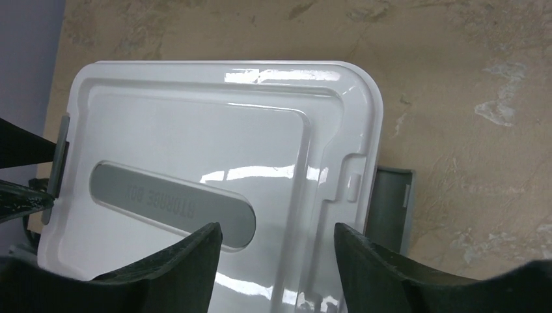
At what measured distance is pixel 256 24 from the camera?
37.5 cm

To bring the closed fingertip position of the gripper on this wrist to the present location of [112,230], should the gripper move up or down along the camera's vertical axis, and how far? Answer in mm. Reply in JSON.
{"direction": "down", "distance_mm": 20}

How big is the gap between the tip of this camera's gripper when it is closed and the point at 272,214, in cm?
2.2

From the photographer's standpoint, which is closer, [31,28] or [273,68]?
[273,68]

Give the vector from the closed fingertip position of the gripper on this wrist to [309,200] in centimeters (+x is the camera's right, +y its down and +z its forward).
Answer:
(1.8, -1.3, 1.5)

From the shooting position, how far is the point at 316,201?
157mm

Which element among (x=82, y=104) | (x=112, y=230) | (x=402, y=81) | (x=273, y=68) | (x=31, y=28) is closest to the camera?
(x=273, y=68)

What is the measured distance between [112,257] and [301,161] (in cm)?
17.3

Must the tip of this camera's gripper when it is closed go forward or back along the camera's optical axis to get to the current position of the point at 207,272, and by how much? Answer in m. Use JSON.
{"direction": "back", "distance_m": 0.028}

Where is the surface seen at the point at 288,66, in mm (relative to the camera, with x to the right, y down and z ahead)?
(5, -56, 170)

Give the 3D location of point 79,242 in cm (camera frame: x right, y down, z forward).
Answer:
(-17.4, 7.1, 24.1)

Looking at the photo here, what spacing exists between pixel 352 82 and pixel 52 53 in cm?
69.4

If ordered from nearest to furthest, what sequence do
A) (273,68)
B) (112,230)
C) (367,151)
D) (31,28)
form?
1. (367,151)
2. (273,68)
3. (112,230)
4. (31,28)

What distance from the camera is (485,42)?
26.3cm

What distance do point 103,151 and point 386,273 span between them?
247mm

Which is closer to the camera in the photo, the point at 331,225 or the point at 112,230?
the point at 331,225

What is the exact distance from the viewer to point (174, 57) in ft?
1.422

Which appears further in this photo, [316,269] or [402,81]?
[402,81]

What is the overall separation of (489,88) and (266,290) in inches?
10.37

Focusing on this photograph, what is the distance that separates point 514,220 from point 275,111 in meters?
0.230

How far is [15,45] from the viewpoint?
53.1cm

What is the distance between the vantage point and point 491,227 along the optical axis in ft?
0.811

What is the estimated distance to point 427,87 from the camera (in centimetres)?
28.0

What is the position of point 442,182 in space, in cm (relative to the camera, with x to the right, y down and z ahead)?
(15.3, 2.2, 26.6)

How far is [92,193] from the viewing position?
242mm

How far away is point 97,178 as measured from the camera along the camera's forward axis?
0.240 metres

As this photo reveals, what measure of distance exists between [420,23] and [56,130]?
2.117ft
